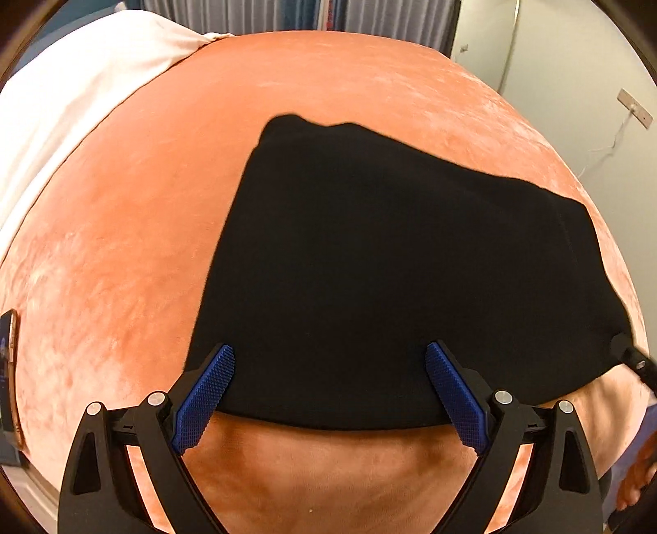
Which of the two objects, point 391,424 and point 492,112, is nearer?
point 391,424

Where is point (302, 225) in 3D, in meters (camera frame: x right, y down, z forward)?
(-0.018, -0.031, 0.156)

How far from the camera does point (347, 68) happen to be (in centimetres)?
34.5

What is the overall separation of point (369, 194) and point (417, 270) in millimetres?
63

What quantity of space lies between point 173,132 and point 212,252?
0.204m

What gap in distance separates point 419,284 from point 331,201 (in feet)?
0.254

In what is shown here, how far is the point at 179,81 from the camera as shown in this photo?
0.338 m

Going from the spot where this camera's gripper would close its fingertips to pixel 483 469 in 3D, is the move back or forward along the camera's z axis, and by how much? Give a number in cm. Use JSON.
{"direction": "back", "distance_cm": 9.3}

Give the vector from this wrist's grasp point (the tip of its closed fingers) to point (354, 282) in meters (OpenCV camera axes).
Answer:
(0.013, -0.031, 0.011)

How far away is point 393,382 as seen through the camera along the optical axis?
0.384 ft

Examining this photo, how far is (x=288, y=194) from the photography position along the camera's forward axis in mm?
166

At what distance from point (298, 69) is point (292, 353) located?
44.5 centimetres

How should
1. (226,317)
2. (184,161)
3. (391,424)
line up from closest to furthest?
(391,424) < (226,317) < (184,161)

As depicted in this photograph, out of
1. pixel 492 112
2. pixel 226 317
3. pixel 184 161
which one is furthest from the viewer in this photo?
pixel 492 112

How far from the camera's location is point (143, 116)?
25.7cm

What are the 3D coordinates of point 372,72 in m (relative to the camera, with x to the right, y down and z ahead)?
(0.072, -0.356, 0.339)

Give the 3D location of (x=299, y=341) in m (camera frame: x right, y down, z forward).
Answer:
(-0.016, 0.034, 0.127)

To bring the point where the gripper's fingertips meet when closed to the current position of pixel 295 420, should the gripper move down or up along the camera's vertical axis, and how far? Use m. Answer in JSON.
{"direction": "down", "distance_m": 0.035}

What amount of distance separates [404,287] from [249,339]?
0.294 feet

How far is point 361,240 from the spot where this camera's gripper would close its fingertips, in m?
0.063

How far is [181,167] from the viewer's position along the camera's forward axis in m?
0.187

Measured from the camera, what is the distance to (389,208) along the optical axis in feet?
0.540

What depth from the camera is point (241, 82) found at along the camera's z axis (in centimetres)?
29.2

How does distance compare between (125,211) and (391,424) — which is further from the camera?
(125,211)

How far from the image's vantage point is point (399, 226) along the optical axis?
159 mm

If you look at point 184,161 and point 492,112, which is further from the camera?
point 492,112

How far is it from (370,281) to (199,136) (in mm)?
232
